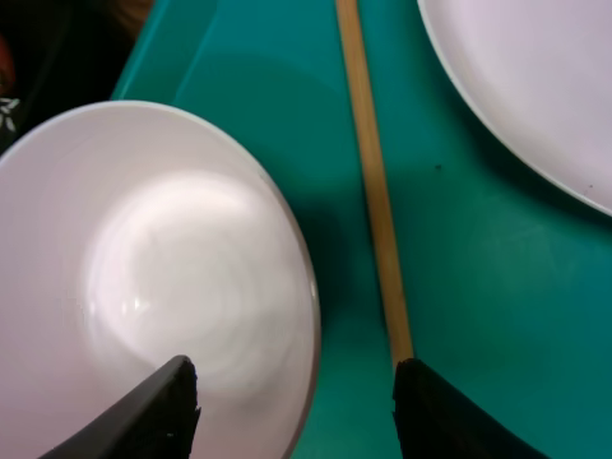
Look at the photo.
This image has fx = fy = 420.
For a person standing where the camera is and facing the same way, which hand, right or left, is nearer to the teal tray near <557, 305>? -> right
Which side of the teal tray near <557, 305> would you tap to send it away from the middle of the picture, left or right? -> left
